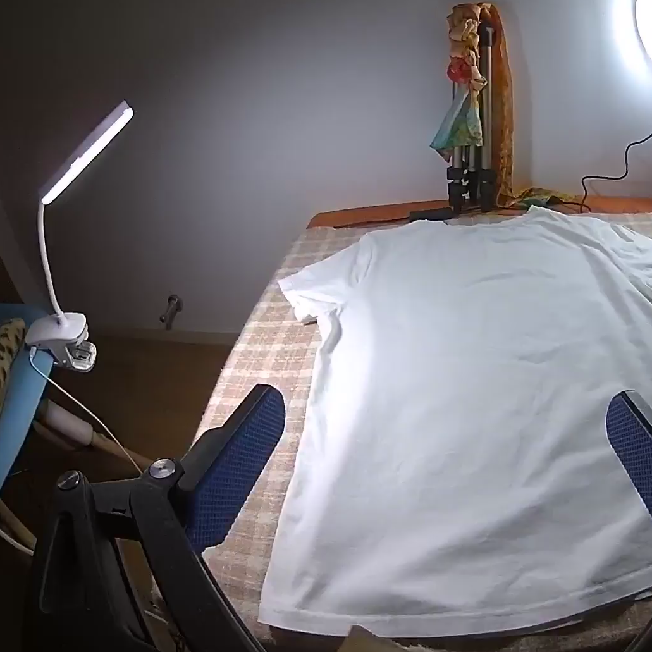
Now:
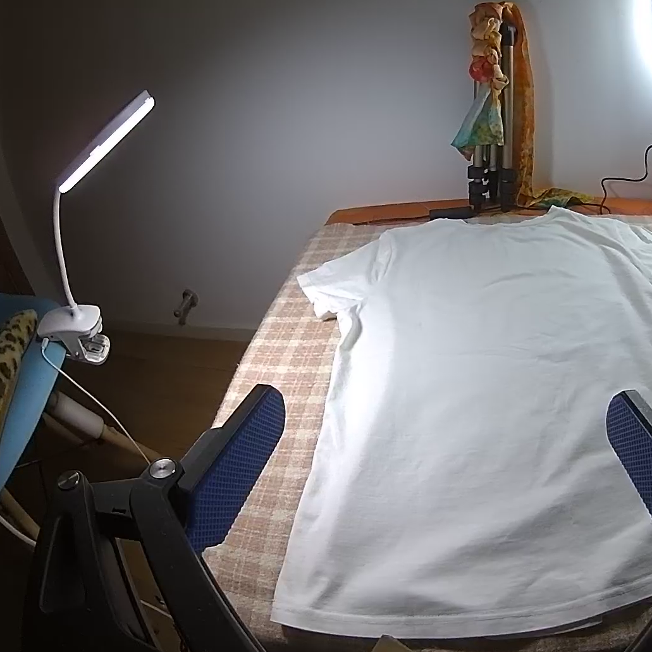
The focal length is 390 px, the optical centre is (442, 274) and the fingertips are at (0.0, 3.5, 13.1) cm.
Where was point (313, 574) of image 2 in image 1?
[298, 575]
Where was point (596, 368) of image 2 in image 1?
[576, 368]
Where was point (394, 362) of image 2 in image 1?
[374, 365]
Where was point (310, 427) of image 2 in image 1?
[293, 430]
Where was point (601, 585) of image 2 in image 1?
[582, 584]
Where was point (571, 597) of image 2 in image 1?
[552, 596]
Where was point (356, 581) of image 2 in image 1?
[341, 581]
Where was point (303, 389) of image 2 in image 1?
[286, 393]
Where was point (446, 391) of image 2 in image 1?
[426, 393]
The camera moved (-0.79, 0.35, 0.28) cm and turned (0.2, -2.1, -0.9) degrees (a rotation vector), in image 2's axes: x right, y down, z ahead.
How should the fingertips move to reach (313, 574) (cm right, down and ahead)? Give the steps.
In image 1: (298, 575)
Lens distortion: too large to triangulate
Depth by eye ≈ 19.2 cm
Right of the camera ≈ -8.7 cm
Down from the camera ≈ 20.1 cm
Offset = (right, down, depth) - fingertips = (-8.7, 20.1, 19.2) - (0.0, 3.5, 13.1) = (-8.7, 16.6, 6.1) cm
If I closed now, would that point be between the fingertips? no
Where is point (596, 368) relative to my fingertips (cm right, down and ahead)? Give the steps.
In image 1: (576, 368)
Lens distortion: too large to triangulate
Depth by eye ≈ 33.2 cm
Right of the camera ≈ 14.2 cm
Down from the camera ≈ 8.7 cm
Offset = (right, down, depth) - fingertips = (14.2, 8.7, 33.2) - (0.0, 3.5, 13.1) = (14.2, 5.2, 20.1) cm
If I closed now, would that point be between the fingertips? no
